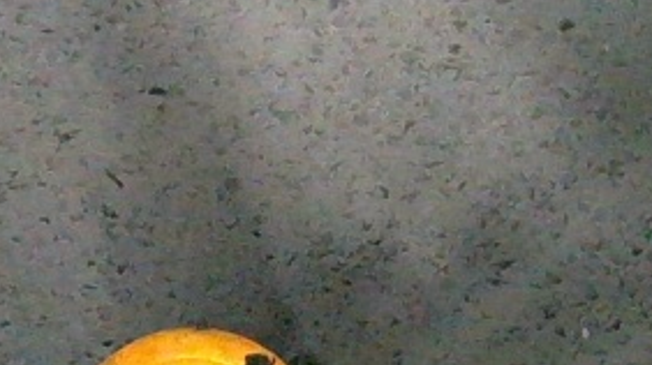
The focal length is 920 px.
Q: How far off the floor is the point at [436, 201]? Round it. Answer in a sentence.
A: Its height is 0 cm.
